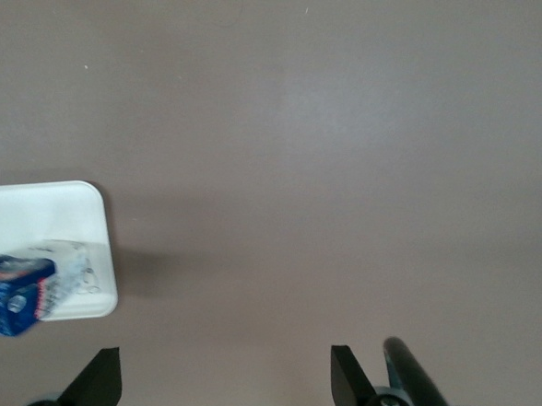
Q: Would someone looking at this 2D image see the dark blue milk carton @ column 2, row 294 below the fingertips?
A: no
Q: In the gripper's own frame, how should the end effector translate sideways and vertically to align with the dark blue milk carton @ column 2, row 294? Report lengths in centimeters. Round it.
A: left 23 cm; down 3 cm
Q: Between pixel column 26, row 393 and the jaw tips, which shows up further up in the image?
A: the jaw tips
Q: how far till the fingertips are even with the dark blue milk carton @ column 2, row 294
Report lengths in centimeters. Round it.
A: around 19 cm
